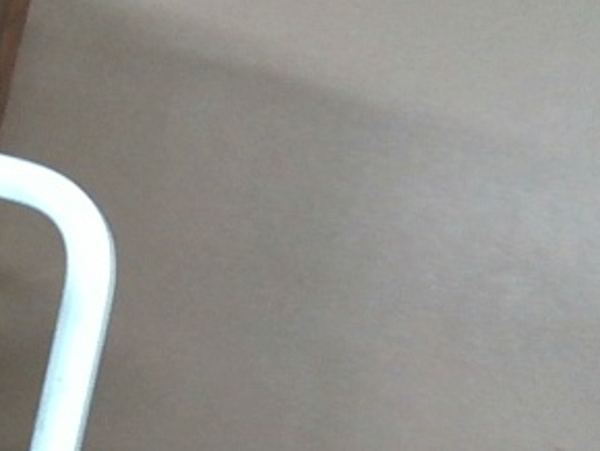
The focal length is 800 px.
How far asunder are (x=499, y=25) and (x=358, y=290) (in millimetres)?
111

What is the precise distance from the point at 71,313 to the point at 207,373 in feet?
0.505

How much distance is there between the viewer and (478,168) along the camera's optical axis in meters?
0.297

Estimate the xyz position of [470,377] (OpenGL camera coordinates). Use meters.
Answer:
(0.062, -0.056, -0.290)

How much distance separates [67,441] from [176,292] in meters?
0.153

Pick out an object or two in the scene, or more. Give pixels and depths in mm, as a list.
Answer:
- handle (63,412): 132 mm

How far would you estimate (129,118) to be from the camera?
0.950ft

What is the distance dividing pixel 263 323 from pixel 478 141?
4.05 inches

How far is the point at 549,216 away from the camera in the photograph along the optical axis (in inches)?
11.72

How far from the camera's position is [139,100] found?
0.953 feet

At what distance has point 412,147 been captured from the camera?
11.66 inches

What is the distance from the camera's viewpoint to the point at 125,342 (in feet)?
0.925

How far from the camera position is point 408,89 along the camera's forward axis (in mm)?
298

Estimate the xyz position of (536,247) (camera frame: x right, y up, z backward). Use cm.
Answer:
(8.7, -0.8, -29.6)

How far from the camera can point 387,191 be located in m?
0.294
